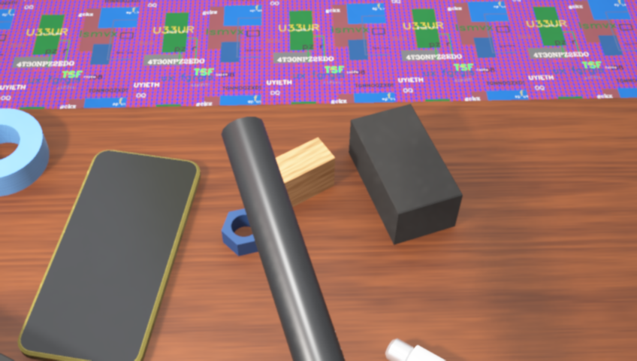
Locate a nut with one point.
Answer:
[234,240]

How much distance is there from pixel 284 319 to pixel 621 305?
0.25m

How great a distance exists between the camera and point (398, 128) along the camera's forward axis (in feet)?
1.80

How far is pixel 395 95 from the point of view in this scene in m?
1.78

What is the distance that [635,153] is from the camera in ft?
1.92

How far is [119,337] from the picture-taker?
487 millimetres

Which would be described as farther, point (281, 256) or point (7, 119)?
point (7, 119)

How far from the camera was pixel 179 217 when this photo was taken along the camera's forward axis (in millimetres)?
538

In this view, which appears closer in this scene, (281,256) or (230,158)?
(281,256)

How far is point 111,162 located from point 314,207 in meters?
0.14

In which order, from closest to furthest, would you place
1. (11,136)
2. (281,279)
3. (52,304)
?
(281,279)
(52,304)
(11,136)

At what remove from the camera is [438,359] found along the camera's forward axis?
473 mm

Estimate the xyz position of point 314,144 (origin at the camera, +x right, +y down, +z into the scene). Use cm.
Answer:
(-0.3, -2.3, 54.8)

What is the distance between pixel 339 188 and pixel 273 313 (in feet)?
0.34

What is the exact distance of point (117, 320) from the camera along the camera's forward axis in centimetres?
49.4

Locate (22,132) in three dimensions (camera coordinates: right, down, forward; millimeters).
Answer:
(-199, -32, 566)

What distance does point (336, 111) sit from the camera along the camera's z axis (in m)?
0.60

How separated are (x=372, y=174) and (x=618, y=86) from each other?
1411 mm
